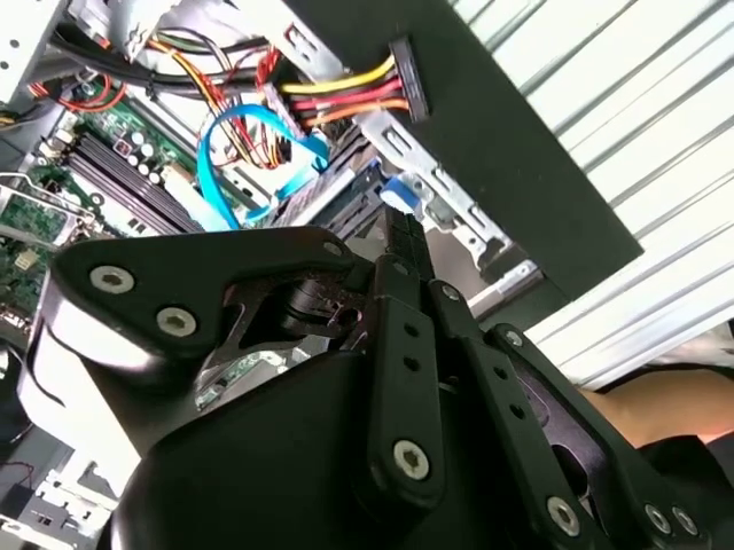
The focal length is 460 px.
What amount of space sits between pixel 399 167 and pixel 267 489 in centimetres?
15.3

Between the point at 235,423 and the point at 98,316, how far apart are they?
0.03m

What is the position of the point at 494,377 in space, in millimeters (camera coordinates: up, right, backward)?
(-21, 26, -93)

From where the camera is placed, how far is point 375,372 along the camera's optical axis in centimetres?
7.8

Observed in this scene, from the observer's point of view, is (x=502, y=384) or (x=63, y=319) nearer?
(x=63, y=319)

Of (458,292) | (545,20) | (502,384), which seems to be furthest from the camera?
(545,20)

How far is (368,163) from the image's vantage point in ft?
0.66

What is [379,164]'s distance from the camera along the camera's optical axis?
0.657ft

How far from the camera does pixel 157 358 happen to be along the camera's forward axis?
0.07 meters

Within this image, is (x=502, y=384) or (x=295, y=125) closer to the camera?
(x=502, y=384)

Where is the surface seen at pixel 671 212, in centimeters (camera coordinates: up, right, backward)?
(4.9, 25.0, -36.6)

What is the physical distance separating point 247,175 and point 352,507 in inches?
12.60

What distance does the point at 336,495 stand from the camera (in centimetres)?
6.3

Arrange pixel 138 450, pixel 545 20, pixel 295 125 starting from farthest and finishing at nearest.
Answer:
1. pixel 545 20
2. pixel 295 125
3. pixel 138 450

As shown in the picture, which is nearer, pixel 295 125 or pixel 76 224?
pixel 295 125

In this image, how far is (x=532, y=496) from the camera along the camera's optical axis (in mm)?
68

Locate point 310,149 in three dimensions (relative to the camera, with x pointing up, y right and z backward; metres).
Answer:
(0.064, -0.029, -0.234)

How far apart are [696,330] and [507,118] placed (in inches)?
15.20

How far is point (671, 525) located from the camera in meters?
0.08

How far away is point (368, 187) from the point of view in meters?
0.20

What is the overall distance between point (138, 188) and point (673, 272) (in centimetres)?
45.0

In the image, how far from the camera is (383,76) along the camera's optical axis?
5.77 inches

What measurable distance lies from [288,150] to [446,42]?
195mm
